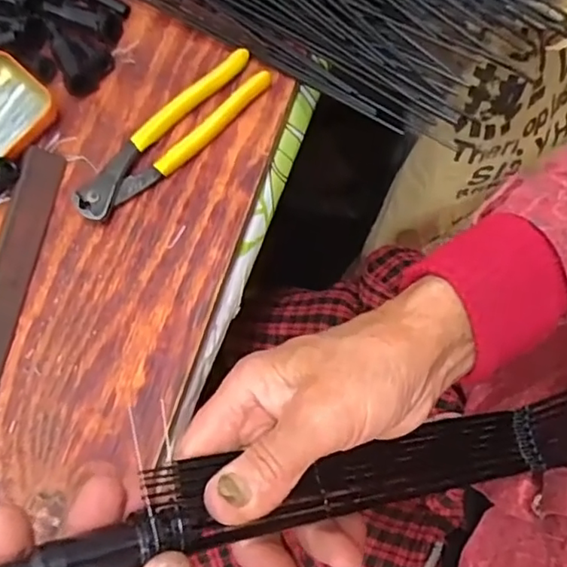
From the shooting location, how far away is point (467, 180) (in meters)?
0.699

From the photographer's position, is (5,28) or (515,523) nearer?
(515,523)

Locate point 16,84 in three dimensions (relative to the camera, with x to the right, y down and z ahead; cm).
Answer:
(-20.9, -15.5, 47.4)

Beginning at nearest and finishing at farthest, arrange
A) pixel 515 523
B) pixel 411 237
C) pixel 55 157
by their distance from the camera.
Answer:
pixel 515 523 → pixel 55 157 → pixel 411 237

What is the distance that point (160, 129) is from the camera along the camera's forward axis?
1.446 feet

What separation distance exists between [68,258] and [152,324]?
0.272ft

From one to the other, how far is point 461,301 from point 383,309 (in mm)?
33

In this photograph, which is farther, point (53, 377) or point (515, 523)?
point (53, 377)

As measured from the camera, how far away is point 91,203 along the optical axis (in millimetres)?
425

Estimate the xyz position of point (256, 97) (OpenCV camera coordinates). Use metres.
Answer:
(-0.020, -0.137, 0.446)

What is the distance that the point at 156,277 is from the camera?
1.368ft

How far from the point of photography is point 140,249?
42.3 centimetres

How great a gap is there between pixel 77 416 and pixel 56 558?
200 mm

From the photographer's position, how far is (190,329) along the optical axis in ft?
1.329

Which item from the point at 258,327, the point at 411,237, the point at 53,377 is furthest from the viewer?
the point at 411,237

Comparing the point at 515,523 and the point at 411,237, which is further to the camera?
the point at 411,237

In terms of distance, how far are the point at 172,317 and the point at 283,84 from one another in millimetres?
191

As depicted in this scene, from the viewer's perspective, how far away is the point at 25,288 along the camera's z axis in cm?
42.9

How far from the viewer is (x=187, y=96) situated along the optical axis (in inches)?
17.41

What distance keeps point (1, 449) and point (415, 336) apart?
0.301 meters

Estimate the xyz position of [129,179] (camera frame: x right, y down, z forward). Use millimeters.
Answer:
(-110, -74, 432)

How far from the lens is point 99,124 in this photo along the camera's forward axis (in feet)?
1.502

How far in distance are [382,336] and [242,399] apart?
0.065 meters
